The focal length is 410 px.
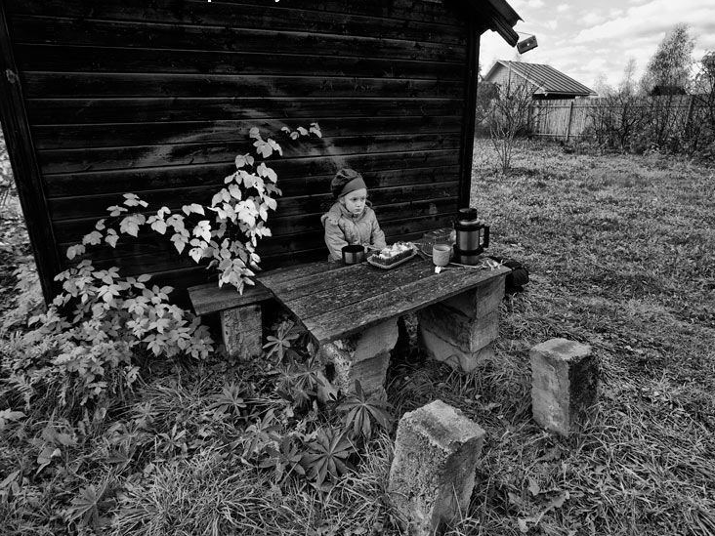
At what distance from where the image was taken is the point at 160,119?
3392mm

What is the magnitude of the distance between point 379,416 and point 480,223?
153 cm

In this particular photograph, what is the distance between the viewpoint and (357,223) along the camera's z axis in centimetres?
371

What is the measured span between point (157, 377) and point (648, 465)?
11.3 feet

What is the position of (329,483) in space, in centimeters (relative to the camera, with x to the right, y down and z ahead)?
(-16, 124, 242)

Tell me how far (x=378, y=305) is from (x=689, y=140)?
14789mm

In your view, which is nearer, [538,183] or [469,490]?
[469,490]

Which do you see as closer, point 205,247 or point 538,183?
point 205,247

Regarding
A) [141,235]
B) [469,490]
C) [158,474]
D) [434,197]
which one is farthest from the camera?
[434,197]

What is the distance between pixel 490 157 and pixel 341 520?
44.1ft

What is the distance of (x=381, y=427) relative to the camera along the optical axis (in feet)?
8.94

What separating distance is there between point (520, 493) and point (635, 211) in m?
6.94

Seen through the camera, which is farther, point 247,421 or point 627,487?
point 247,421

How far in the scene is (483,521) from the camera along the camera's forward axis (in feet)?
7.07

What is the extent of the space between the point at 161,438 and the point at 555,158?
13.8 m

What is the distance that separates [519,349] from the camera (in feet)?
12.0

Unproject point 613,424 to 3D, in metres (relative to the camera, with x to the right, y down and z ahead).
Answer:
(1.73, 1.05, 2.76)

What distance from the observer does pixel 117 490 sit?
8.11 ft

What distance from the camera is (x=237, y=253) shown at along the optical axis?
11.9ft

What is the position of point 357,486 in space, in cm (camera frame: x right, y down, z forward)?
(1, 125, 239)

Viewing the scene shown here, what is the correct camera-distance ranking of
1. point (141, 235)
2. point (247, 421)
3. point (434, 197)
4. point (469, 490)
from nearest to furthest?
1. point (469, 490)
2. point (247, 421)
3. point (141, 235)
4. point (434, 197)

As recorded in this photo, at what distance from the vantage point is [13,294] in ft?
14.6

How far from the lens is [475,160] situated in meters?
13.6
